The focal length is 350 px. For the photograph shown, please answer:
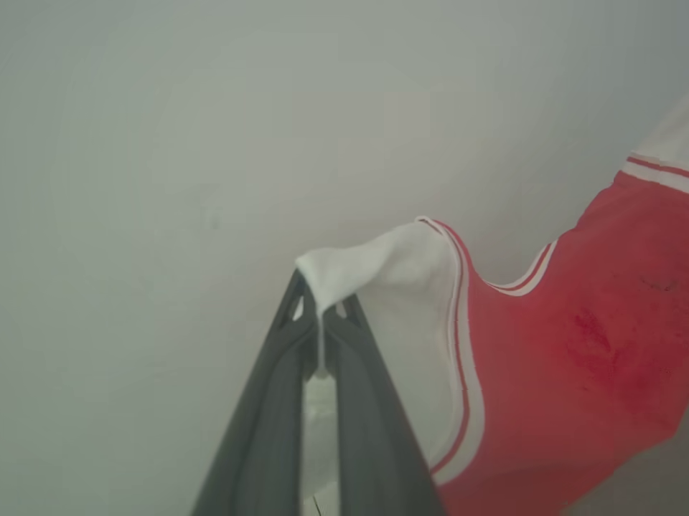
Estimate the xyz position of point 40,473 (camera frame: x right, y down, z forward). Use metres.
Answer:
(-0.319, 0.228, 0.349)

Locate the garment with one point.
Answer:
(596, 345)

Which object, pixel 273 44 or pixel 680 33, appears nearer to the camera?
pixel 273 44

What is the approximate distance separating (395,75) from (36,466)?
20.64 inches

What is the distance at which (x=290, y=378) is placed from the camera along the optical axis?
6.8cm

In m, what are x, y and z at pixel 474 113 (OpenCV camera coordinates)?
(0.124, -0.139, 0.330)

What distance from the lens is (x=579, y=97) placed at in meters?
0.360

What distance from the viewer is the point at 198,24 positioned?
0.237 metres

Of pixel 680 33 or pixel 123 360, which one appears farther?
pixel 680 33

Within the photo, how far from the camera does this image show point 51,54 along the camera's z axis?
217 millimetres

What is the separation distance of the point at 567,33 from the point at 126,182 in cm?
42.2

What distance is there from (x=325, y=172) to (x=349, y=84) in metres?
0.075

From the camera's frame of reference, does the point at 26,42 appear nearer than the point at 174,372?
Yes

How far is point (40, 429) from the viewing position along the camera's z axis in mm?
327

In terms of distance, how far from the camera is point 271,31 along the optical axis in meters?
0.252

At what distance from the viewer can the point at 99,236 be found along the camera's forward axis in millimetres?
273

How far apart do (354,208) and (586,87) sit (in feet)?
0.918

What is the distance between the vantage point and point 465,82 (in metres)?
0.315
